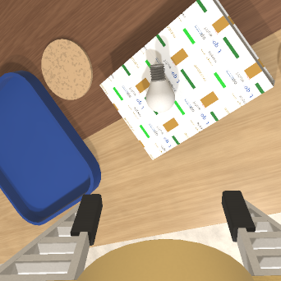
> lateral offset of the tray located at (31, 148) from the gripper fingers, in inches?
8.4 inches left to line up with the tray located at (31, 148).
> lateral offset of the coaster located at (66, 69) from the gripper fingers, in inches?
5.1 inches left to line up with the coaster located at (66, 69).
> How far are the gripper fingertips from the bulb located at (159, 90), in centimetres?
Looks like 17.8 centimetres.
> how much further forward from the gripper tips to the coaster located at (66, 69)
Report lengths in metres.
About 0.295 metres, forward only.
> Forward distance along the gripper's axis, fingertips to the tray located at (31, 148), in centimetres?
Around 31.6 centimetres to go.
